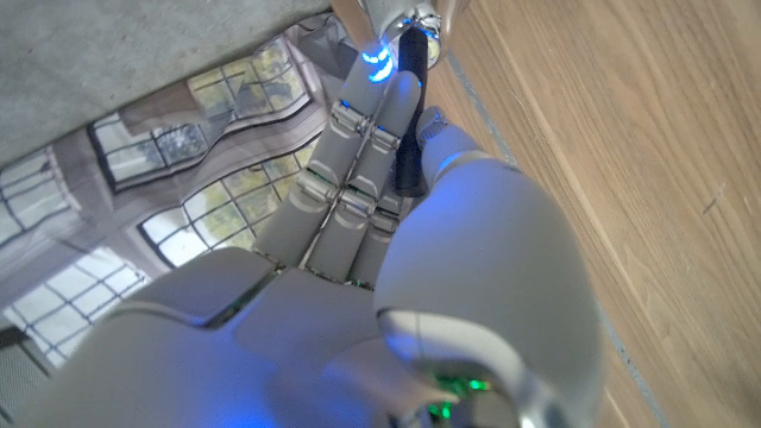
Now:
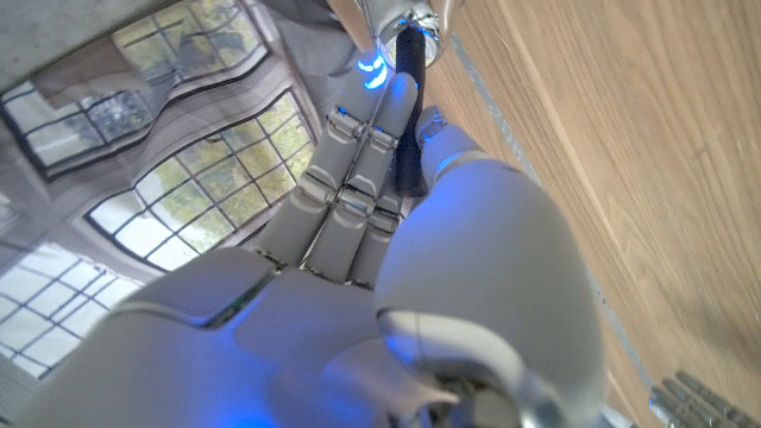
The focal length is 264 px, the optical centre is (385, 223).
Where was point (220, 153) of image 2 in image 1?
[259, 181]
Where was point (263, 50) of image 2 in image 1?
[306, 98]
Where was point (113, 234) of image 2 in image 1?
[158, 244]
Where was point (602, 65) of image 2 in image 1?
[608, 124]
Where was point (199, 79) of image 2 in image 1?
[250, 118]
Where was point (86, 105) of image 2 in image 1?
[156, 134]
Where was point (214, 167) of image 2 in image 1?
[252, 192]
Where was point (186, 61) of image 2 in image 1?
[242, 103]
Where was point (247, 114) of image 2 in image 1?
[287, 150]
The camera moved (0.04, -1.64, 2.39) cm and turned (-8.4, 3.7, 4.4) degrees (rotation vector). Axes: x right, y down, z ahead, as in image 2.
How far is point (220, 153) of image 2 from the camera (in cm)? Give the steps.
Same point in image 1: (259, 181)
Lens distortion: small
With the camera's turn undone = (259, 181) rotated by (8.4, -3.7, -4.4) degrees = (228, 149)
Disparity in x = 228 - 220 = 8 px, too small to triangulate
Depth by eye ~ 46.4 cm
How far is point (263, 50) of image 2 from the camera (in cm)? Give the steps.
Same point in image 1: (306, 98)
Lens distortion: small, but non-square pixels can throw off triangulation
Depth by eye ~ 49.6 cm
